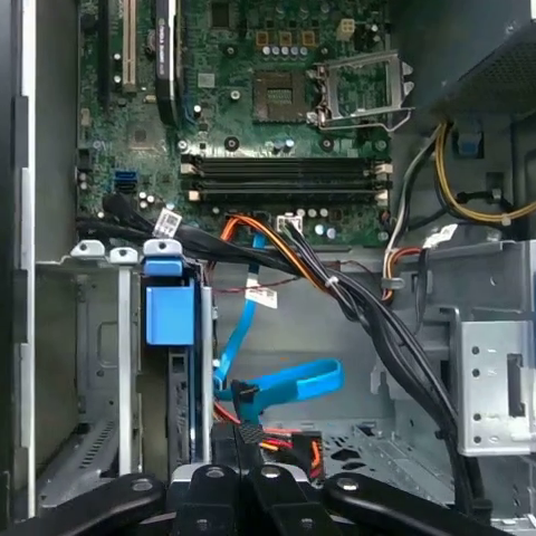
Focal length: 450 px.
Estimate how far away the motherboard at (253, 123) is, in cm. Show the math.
True span ≈ 23.9 cm
Edge pixels: (78, 123), (393, 123)
Span in pixels = 393 - 78 = 315 px
Distance from the camera = focal length * true span / span in pixels = 450 * 23.9 / 315 = 34.1 cm
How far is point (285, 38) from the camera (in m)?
0.34
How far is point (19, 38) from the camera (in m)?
0.19
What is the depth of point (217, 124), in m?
0.35
